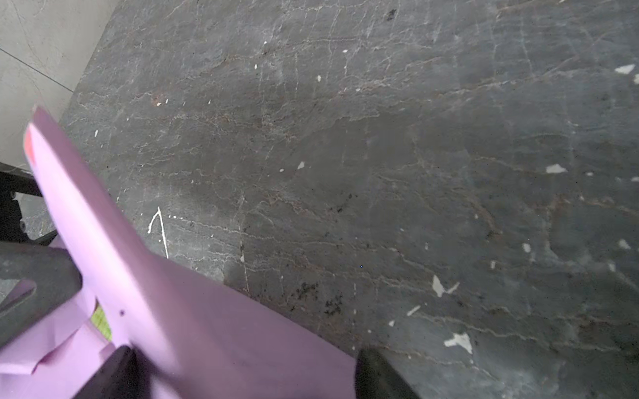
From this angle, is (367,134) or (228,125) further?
(228,125)

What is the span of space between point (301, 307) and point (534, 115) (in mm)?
161

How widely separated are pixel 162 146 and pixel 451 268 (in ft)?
0.917

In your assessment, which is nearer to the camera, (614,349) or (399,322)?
(614,349)

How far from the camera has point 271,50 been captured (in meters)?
0.292

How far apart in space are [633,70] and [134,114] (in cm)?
41.3

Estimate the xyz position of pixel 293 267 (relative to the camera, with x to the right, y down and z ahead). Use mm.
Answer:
(-20, 42, 225)

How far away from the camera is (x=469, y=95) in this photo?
0.212 meters

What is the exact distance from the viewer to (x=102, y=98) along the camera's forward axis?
0.415 metres

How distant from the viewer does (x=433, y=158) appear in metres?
0.209

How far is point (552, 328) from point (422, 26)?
0.580ft

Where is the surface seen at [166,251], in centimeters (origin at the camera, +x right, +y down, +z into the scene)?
(-13.8, 4.4, 27.6)

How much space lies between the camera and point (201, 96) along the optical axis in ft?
1.042

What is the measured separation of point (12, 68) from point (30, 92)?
0.044m

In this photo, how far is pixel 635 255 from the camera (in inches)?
6.61

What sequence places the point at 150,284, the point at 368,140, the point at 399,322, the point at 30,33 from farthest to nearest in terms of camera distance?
the point at 30,33 > the point at 368,140 > the point at 399,322 > the point at 150,284

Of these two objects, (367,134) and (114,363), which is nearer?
(114,363)

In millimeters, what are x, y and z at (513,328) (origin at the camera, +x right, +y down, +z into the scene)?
(84, 53, 175)

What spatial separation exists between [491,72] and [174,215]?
25.6 centimetres

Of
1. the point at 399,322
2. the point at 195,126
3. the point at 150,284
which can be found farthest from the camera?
the point at 195,126

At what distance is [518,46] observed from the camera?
0.208 m

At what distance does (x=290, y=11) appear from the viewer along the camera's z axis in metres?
0.296

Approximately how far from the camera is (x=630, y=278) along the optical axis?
0.167 metres
